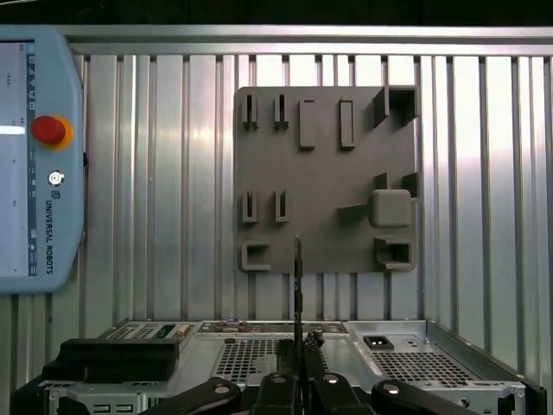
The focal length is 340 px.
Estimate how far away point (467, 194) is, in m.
0.403
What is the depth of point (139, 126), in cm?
40.2
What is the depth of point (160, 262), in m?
0.398
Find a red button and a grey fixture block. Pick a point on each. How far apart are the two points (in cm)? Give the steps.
Red button: pixel (48, 130), depth ≈ 34.9 cm
Grey fixture block: pixel (317, 159), depth ≈ 39.7 cm
Gap across the image ≈ 28.3 cm
Depth gap = 39.7 - 34.9 = 4.8 cm
Distance = sqrt(gap across the image^2 + depth gap^2) = sqrt(28.3^2 + 4.8^2) = 28.7 cm
